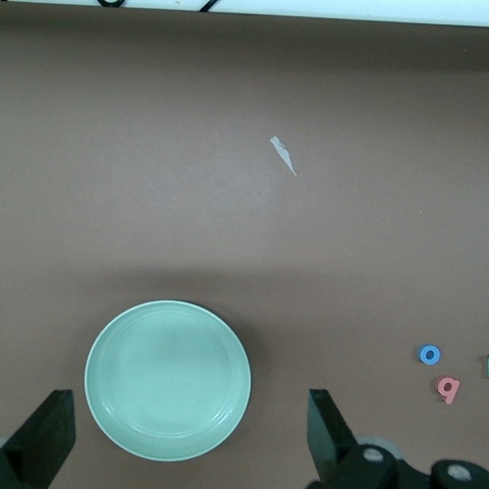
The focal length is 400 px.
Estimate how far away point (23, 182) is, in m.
0.479
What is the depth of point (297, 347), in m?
0.495
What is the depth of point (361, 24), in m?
0.473
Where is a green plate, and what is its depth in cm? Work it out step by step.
Pixel: (167, 371)
Endpoints: (85, 381), (250, 381)
Size in the image = 250 - 85 = 165 px
Real size ≈ 19.8 cm
Distance from the camera = focal length * real size / size in the image = 400 * 19.8 / 165 = 48.0 cm
